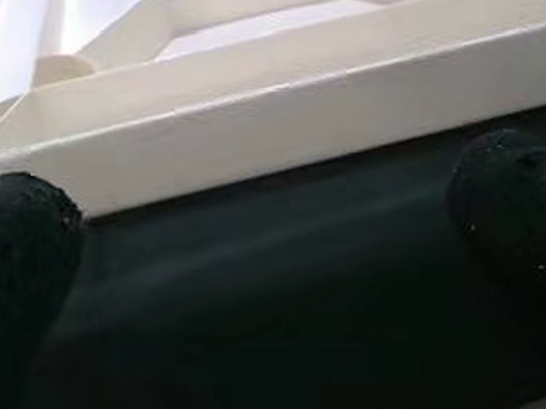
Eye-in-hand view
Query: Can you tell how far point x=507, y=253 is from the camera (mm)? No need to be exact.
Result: 91 millimeters or so.
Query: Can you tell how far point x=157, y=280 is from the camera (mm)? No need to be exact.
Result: 234 millimeters or so.
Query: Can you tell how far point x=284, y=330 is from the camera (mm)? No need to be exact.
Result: 220 millimeters or so.
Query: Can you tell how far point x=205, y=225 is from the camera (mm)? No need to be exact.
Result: 250 millimeters or so.
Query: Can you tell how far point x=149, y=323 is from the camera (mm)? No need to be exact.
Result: 222 millimeters or so.
